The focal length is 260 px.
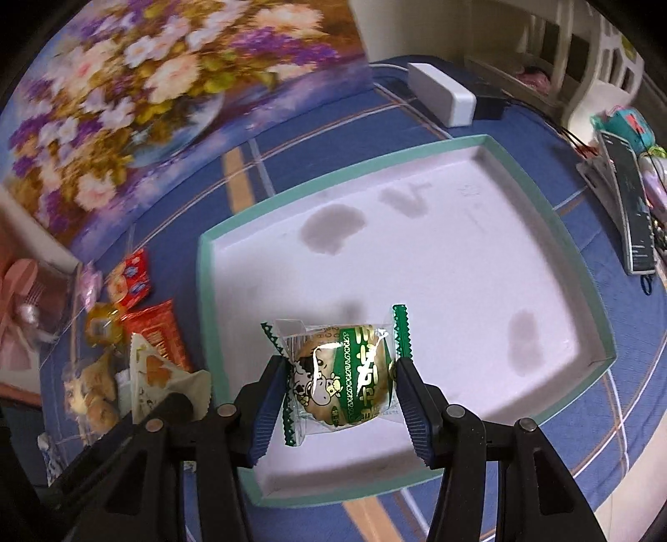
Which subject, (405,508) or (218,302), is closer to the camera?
(405,508)

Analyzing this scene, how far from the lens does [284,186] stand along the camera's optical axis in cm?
24.7

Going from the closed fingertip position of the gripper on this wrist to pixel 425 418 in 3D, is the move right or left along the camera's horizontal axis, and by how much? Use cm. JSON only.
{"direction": "right", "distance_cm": 2.8}

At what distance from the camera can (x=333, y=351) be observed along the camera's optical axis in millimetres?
110

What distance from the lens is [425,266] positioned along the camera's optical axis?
0.187 meters

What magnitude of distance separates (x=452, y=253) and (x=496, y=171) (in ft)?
0.358

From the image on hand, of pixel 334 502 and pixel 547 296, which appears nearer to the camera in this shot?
pixel 334 502

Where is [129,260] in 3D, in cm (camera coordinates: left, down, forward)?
(23.7, -3.7, 21.9)

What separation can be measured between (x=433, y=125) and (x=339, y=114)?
0.120 meters

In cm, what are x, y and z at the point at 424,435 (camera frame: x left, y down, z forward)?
(-2.9, 4.7, 7.2)

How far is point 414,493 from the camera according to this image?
136 mm

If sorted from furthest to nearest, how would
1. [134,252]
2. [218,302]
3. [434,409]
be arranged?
[134,252] → [218,302] → [434,409]

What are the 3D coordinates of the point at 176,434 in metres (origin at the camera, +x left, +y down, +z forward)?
(0.053, 0.046, 0.062)

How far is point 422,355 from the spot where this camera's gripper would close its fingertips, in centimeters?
6.9

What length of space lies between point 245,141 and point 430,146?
0.251m

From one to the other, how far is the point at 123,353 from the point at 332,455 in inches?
10.98

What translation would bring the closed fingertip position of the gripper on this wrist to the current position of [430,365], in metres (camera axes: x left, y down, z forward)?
(-0.063, 0.013, 0.034)

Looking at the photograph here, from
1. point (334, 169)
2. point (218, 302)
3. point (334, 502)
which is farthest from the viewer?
point (334, 169)

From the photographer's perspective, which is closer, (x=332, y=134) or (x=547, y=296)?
(x=547, y=296)

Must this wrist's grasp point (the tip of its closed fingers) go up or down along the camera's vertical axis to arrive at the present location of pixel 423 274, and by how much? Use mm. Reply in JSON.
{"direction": "up", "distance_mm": 51}

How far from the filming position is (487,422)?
0.226ft

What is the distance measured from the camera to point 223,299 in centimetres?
21.3

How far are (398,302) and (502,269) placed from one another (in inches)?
3.57

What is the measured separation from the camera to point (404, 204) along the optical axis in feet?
0.679

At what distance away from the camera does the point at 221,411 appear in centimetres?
7.4

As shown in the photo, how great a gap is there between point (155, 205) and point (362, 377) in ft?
1.290

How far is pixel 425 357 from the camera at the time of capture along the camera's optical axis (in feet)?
0.545
